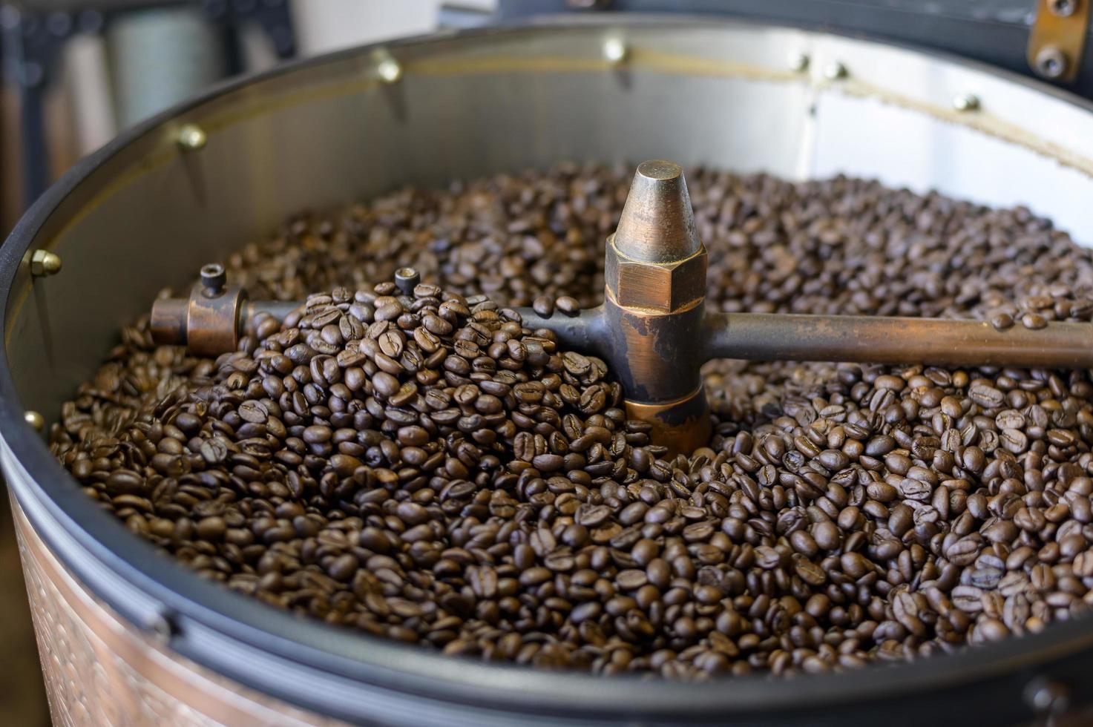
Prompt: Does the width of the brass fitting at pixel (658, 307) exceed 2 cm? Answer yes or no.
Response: Yes.

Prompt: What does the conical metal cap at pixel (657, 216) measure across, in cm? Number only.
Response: 2.7

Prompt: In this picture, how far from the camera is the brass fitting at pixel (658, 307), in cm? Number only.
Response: 62.9

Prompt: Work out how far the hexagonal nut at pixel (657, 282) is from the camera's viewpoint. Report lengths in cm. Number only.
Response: 62.3

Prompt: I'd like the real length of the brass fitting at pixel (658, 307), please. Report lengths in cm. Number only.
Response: 11.3

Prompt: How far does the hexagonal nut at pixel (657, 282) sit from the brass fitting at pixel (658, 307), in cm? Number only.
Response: 1.2

